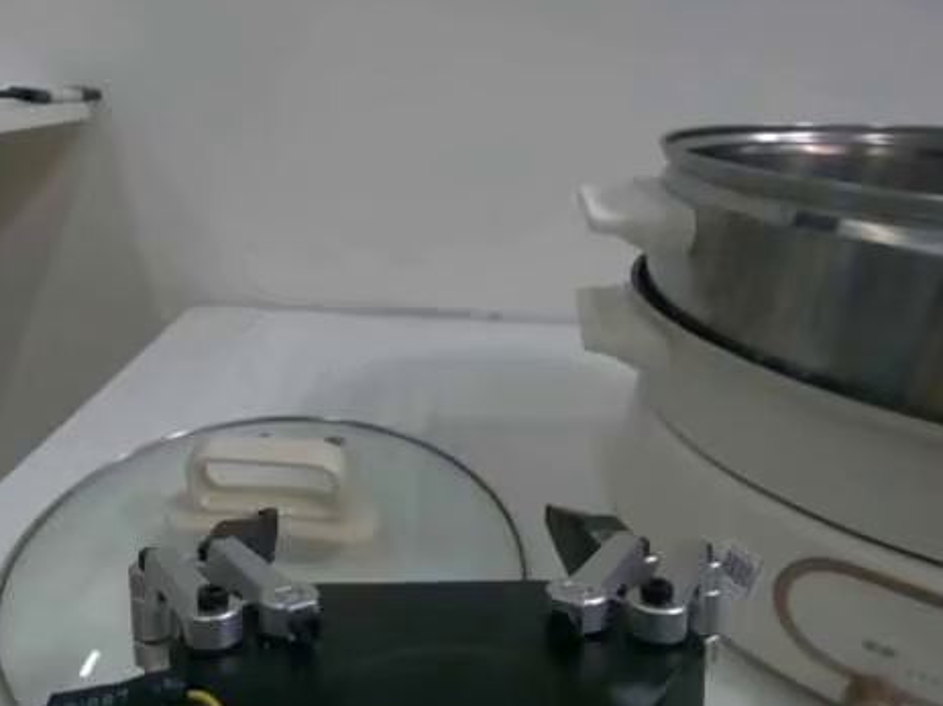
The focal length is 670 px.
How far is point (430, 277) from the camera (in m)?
0.71
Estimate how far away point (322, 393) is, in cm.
56.5
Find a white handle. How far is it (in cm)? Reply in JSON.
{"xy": [632, 212], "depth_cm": 30.8}
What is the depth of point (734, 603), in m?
0.30
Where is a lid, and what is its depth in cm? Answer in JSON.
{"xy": [394, 515], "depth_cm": 41.4}
